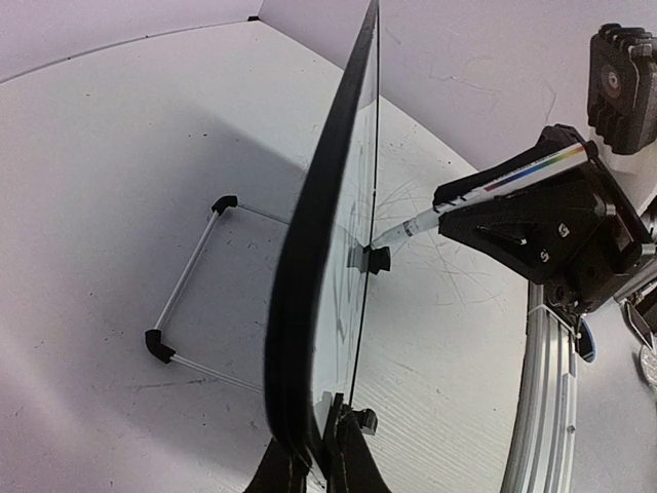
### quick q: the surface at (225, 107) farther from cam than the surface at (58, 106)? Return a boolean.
true

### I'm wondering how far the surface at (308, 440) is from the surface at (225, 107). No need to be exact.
43 cm

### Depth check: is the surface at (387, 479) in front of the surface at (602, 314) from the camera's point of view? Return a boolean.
true

